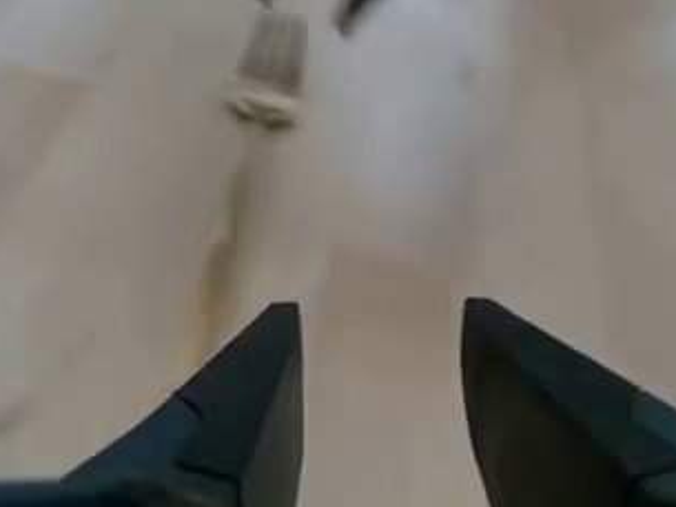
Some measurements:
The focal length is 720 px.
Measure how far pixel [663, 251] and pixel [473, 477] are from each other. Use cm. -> 13.0
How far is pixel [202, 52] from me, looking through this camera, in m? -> 0.284
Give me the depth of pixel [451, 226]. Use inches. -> 9.8
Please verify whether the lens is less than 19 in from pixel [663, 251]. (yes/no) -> Yes.
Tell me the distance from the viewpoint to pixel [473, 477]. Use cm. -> 18.6
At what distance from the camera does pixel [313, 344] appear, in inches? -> 7.9
